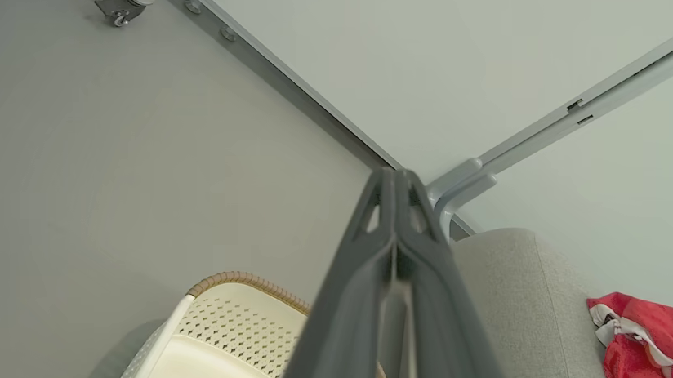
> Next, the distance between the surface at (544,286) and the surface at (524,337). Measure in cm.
about 9.4 centimeters
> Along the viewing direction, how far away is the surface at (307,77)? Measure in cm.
about 85.0 centimeters
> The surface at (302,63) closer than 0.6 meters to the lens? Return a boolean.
false
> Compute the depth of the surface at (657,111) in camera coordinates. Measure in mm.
about 757 millimeters
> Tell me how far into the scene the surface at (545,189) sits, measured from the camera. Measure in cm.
about 95.1 centimeters
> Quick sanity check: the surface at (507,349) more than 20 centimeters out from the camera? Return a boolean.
true
